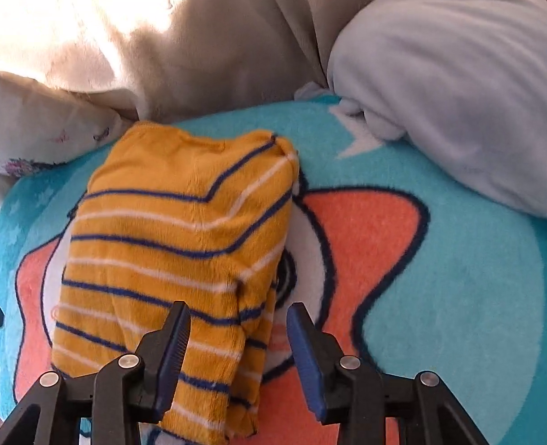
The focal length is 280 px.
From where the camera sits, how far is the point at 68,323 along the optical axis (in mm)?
185

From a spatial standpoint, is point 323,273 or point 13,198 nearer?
point 323,273

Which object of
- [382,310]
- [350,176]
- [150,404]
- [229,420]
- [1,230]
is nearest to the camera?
[150,404]

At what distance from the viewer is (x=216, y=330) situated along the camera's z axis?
15.2cm

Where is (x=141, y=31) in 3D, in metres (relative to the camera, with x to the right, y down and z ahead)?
(-0.160, -0.252, 0.265)

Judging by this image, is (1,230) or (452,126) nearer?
(452,126)

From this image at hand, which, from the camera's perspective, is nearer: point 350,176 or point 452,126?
point 452,126

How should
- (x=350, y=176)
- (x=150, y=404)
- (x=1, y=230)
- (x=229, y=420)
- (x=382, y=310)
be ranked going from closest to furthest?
(x=150, y=404)
(x=229, y=420)
(x=382, y=310)
(x=350, y=176)
(x=1, y=230)

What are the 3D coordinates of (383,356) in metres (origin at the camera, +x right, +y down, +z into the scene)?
(0.080, 0.092, 0.168)

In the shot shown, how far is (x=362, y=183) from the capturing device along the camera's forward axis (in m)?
0.248

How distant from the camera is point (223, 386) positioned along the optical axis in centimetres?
12.7

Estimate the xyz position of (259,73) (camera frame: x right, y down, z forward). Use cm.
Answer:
(-1.5, -22.2, 37.2)

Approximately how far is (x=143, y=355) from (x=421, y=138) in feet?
0.815

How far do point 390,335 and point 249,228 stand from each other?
12.7 cm

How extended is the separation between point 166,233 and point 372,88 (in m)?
0.225

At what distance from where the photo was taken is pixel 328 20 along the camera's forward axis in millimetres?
270

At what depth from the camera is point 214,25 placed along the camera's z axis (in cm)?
28.5

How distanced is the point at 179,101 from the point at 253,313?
37.4 centimetres

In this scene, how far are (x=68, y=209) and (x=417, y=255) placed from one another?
467 mm

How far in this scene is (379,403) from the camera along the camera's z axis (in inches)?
2.26

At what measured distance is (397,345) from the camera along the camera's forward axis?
169 mm

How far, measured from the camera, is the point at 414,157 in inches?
9.62

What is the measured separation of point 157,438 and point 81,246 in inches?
7.22
